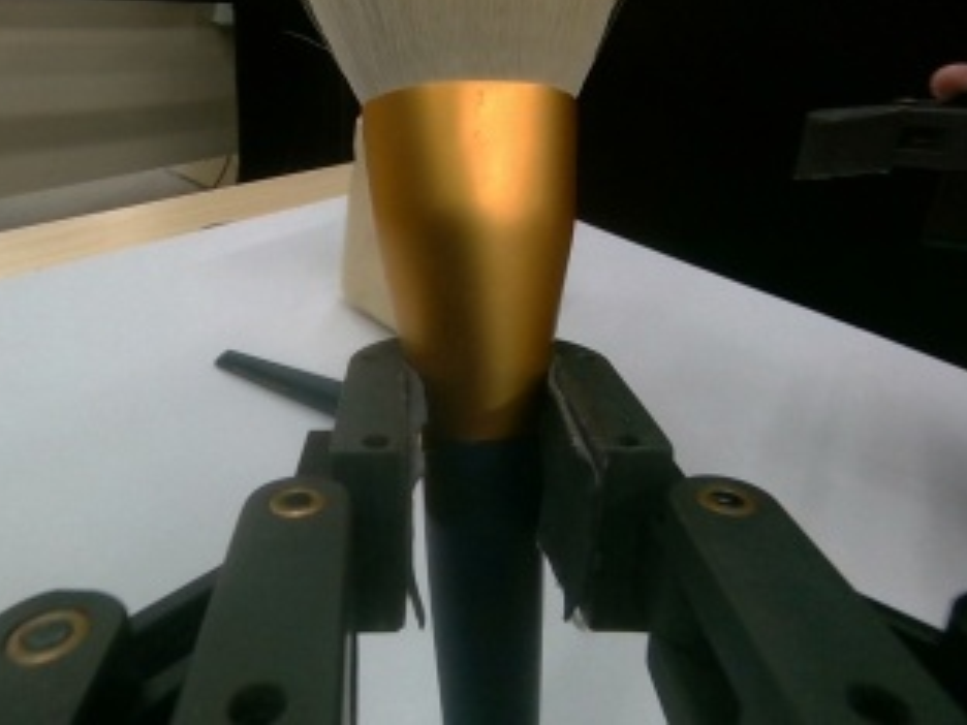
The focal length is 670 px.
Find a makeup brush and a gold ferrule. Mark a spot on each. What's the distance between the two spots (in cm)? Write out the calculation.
Makeup brush: at (460, 54), depth ≈ 7.1 cm
Gold ferrule: at (466, 140), depth ≈ 7.3 cm
Offset across the image ≈ 0.9 cm
Depth offset = 7.3 − 7.1 = 0.2 cm
Straight-line distance = √(offset across the image² + depth offset²) = √(0.9² + 0.2²) = 0.9 cm
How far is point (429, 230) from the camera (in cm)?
7.5
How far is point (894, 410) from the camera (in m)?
0.400
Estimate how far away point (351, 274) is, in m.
0.378
